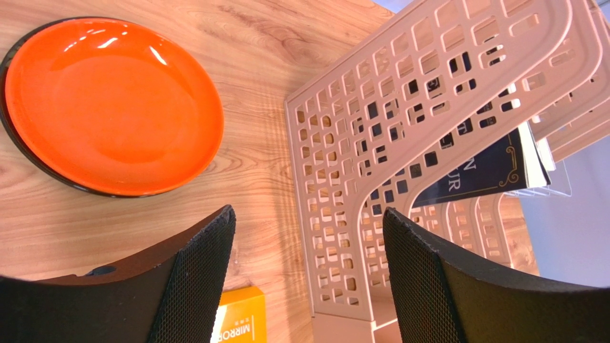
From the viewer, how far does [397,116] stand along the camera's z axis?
253 mm

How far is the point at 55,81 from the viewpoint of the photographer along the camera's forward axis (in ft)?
0.748

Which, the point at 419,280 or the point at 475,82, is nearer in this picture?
the point at 419,280

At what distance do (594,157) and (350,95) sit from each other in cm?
73.7

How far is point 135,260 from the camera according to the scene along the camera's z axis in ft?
0.270

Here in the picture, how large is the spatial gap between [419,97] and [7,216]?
308 millimetres

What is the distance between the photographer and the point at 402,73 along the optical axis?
25.3 cm

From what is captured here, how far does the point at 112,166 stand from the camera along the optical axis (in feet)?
0.783

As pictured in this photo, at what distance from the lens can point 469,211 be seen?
442mm

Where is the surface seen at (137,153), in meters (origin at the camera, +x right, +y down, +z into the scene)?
(-0.142, -0.018, 0.254)

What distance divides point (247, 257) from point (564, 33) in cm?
29.5

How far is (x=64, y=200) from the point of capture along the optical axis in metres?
0.233

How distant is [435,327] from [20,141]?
0.875ft

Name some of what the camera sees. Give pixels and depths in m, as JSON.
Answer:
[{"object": "orange plate", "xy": [107, 107], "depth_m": 0.249}]

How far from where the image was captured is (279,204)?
0.347 m

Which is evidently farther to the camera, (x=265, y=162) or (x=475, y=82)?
(x=265, y=162)

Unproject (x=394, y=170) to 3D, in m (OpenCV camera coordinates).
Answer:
(0.071, -0.003, 0.256)

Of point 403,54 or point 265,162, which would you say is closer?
point 403,54
